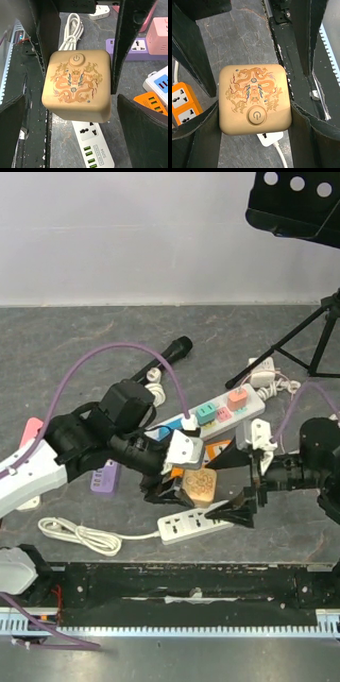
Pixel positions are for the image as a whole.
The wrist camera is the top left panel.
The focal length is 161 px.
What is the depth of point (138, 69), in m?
0.40
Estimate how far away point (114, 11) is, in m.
0.51
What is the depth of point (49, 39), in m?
0.15
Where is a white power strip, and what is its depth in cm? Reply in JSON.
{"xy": [92, 145], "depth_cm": 29.4}
